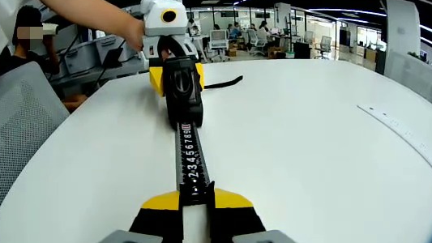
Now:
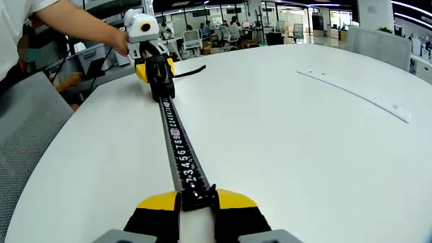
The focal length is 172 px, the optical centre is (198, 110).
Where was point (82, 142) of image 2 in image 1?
[60, 176]
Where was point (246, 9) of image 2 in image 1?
[275, 15]
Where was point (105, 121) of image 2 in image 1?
[97, 145]
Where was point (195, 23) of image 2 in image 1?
[223, 24]
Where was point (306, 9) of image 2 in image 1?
[335, 22]
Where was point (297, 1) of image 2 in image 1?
[326, 13]
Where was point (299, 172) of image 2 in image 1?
out of view
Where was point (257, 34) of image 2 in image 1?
[284, 42]
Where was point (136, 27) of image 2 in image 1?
[156, 16]
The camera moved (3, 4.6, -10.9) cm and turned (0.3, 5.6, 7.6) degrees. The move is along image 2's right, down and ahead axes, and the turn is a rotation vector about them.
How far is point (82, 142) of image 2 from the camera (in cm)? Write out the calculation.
Same point in image 1: (60, 176)
Lens distortion: too large to triangulate
Depth by eye ≈ 23.1 cm
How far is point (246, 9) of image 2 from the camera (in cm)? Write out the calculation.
Same point in image 1: (275, 15)
Lens distortion: too large to triangulate
Depth by eye ≈ 514.9 cm
